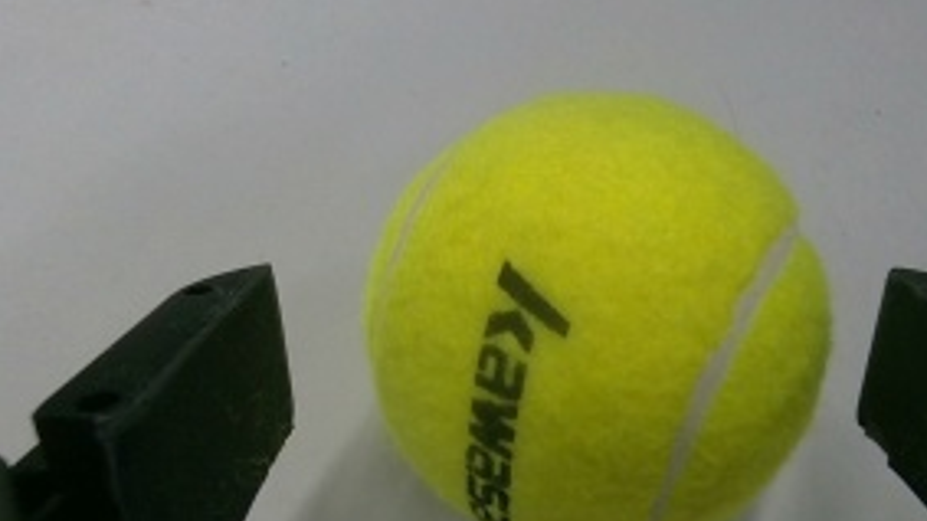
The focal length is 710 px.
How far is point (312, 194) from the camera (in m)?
0.155
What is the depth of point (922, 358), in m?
0.086
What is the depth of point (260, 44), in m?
0.175
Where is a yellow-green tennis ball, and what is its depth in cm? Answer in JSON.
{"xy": [601, 299], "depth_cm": 7.6}
